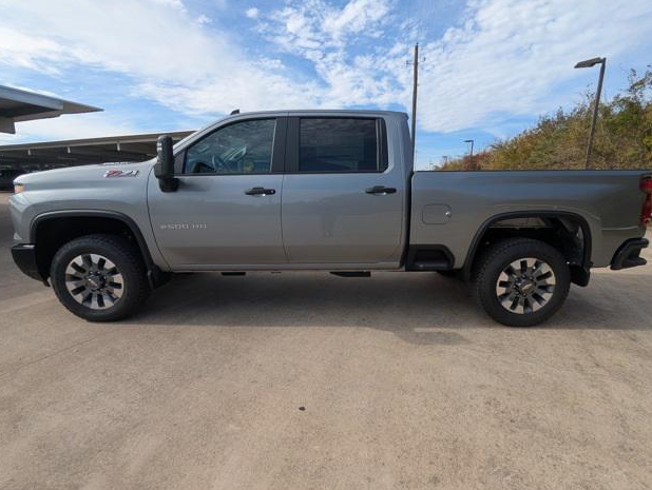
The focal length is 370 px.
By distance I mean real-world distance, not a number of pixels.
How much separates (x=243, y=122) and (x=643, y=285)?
5497 millimetres

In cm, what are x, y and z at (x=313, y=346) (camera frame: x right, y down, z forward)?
(-11, 88, 323)

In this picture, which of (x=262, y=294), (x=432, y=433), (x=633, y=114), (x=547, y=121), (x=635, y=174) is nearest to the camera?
(x=432, y=433)

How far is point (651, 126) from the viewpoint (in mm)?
13529

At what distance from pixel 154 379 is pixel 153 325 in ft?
3.53

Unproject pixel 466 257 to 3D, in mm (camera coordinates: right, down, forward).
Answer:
(1342, 122, 3558)

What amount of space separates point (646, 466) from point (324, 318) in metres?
2.57

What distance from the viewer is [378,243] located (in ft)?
11.6

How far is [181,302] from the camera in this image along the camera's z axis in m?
4.31

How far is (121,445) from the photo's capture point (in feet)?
6.82

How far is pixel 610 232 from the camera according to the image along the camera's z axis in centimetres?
344

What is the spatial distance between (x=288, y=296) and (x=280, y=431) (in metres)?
2.39

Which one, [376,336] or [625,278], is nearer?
[376,336]

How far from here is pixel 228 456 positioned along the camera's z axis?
1.98 m

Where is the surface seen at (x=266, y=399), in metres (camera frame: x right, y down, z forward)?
(-0.40, 1.03, 2.48)

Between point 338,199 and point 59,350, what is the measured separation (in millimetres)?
2738

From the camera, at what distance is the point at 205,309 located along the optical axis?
162 inches

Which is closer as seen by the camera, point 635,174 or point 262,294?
point 635,174

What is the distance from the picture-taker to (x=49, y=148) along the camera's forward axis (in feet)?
117

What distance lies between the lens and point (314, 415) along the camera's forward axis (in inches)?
91.1

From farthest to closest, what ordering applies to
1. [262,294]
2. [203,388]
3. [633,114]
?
[633,114]
[262,294]
[203,388]

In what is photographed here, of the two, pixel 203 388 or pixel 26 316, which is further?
pixel 26 316

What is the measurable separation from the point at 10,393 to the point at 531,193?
4378 millimetres
